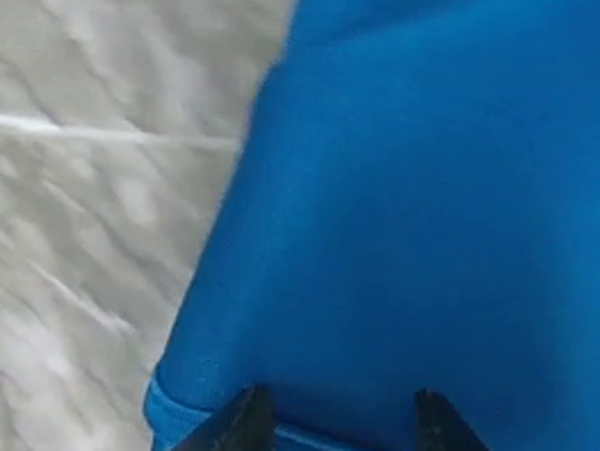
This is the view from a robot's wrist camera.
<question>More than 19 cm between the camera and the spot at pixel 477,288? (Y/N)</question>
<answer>N</answer>
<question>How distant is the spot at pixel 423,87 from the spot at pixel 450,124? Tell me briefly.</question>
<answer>About 0.7 cm, straight-line.</answer>
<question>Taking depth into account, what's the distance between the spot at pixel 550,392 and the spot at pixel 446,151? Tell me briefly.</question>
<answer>~4.7 cm</answer>
